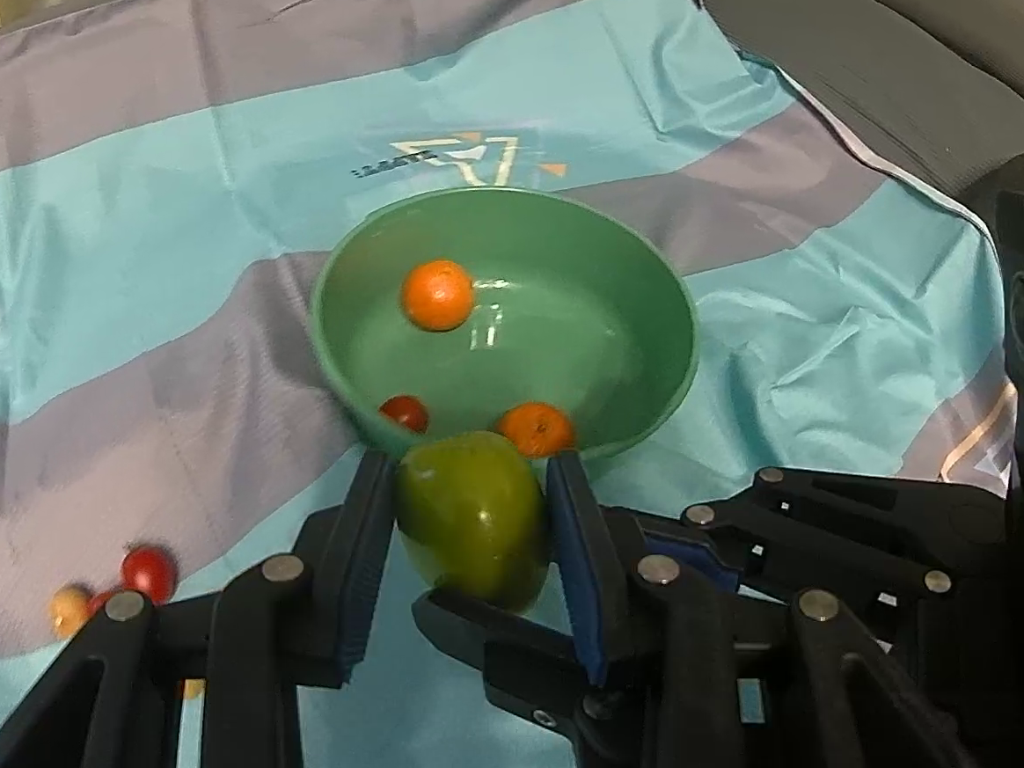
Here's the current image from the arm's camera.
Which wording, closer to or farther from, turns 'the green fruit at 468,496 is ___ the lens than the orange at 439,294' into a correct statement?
Closer to.
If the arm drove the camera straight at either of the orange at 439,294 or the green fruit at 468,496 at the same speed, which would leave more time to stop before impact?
The orange.
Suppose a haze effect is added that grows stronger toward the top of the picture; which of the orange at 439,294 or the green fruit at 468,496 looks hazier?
The orange.
